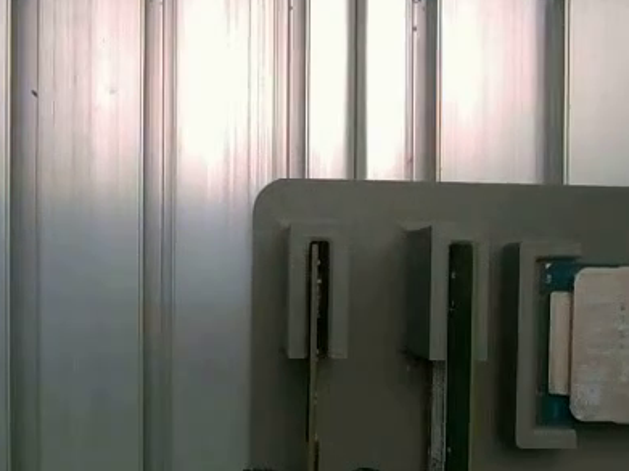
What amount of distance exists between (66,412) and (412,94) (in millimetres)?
141

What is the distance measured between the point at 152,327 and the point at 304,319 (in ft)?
0.171

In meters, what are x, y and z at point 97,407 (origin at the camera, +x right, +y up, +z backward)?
(-0.064, -0.051, -0.180)

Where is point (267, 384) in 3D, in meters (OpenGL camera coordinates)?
(-0.014, -0.044, -0.181)

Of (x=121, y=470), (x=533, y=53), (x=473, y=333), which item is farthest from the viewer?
(x=533, y=53)

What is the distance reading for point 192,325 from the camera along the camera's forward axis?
18.3 cm

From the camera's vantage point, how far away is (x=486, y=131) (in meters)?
0.198

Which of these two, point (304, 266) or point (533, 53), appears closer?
point (304, 266)

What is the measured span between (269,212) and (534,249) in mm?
74

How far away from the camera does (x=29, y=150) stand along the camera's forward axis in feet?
0.608

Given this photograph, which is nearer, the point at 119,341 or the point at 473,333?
the point at 473,333

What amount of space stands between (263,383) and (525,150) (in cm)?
10.5

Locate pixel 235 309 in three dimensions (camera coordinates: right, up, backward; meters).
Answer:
(-0.023, -0.022, -0.185)

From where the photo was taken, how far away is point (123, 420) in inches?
7.09

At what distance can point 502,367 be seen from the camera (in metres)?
0.185

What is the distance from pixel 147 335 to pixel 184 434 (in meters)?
0.032

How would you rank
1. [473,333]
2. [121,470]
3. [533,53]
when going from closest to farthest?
1. [473,333]
2. [121,470]
3. [533,53]

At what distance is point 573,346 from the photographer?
0.175 m

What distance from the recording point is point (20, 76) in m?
0.187

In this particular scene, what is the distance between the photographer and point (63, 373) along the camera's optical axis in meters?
0.180

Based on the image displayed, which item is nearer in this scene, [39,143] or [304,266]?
[304,266]

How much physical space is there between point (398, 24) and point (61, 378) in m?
0.146

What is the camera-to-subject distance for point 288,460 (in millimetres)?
179
